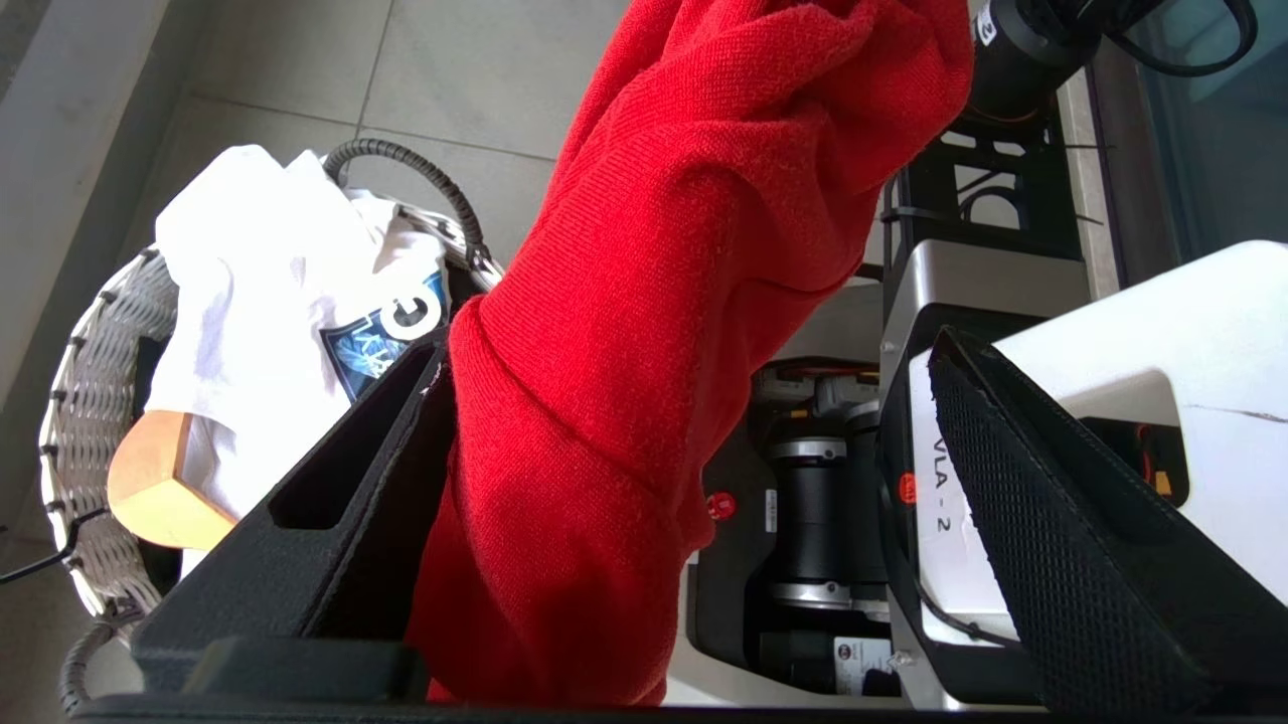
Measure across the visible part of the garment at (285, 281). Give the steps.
True span ≈ 21.9 cm
Endpoints: (157, 409), (371, 196)
Apparent span = √((371 - 157)² + (409 - 196)²) = 302 px
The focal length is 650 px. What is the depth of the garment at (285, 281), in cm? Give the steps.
Depth = focal length · true span / apparent span = 650 · 21.9 / 302 = 47.1 cm
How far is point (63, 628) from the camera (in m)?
0.703
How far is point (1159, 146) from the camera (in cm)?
107.1
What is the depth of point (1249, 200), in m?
1.020
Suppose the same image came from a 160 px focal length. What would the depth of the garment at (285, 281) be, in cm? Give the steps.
Depth = focal length · true span / apparent span = 160 · 21.9 / 302 = 11.6 cm
